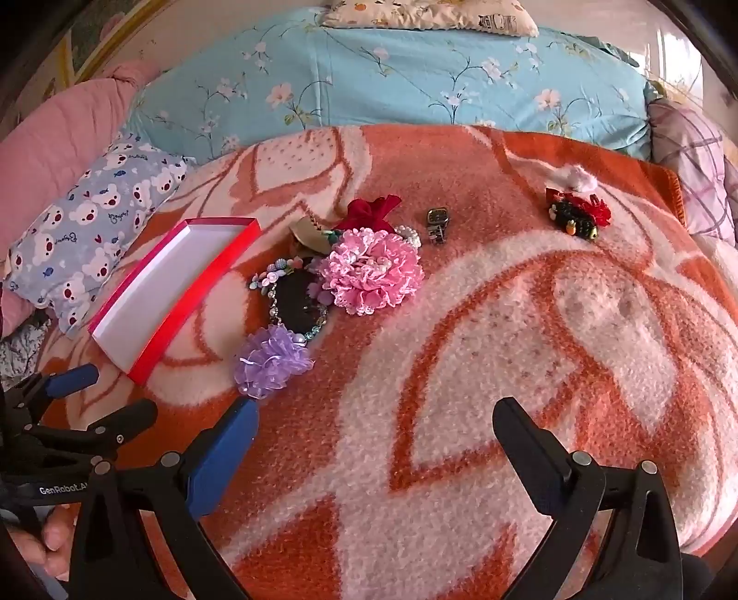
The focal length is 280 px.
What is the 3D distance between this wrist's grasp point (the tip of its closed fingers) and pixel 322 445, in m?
0.074

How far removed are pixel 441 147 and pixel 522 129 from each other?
208mm

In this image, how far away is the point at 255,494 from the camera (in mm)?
154

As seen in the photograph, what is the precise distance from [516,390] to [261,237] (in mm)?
385

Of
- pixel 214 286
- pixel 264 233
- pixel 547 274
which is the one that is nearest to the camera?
pixel 547 274

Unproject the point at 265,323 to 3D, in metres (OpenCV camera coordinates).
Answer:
(-0.119, 0.007, 0.294)

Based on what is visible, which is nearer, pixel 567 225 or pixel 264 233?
pixel 567 225

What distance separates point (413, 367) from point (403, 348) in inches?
0.80

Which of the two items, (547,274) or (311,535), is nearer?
(311,535)

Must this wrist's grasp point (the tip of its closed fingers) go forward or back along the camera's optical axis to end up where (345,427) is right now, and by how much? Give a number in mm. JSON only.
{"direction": "forward", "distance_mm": 49}

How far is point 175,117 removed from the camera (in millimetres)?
463

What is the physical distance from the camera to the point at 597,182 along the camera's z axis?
0.345 metres

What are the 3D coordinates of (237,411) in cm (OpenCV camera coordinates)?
(-4.9, 3.4, 9.0)

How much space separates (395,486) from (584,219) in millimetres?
353

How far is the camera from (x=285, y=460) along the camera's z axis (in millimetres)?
169

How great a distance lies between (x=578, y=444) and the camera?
134 millimetres

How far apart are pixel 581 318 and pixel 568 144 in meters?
0.468

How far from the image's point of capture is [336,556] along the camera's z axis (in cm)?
12.1

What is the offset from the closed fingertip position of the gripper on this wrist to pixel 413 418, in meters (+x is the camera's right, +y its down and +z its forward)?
(0.024, 0.030, 0.046)

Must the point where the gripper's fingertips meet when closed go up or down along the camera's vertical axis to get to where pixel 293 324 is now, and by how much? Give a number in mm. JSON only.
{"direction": "up", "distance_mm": 29}

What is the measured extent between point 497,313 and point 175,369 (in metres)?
0.331

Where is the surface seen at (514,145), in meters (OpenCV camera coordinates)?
(0.268, -0.328, 0.426)

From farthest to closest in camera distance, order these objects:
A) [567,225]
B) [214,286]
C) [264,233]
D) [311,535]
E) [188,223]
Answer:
[188,223]
[264,233]
[214,286]
[567,225]
[311,535]

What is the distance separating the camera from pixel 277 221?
1.356 feet

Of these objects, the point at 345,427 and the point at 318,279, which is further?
the point at 318,279

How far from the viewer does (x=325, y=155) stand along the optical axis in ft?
1.598

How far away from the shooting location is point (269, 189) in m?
0.471
